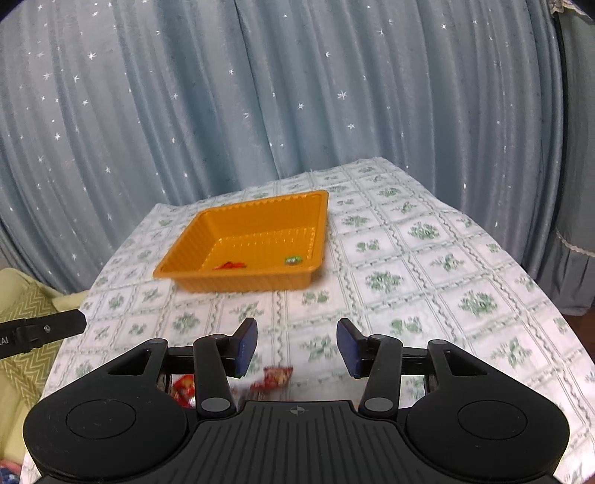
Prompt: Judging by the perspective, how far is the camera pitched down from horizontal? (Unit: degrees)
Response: 32

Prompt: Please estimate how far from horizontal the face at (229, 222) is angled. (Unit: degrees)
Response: 79

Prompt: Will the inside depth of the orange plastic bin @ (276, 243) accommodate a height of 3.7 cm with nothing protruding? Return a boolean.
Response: True

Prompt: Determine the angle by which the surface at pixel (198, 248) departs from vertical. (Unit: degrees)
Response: 15

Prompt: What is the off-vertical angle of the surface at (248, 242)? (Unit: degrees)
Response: 86

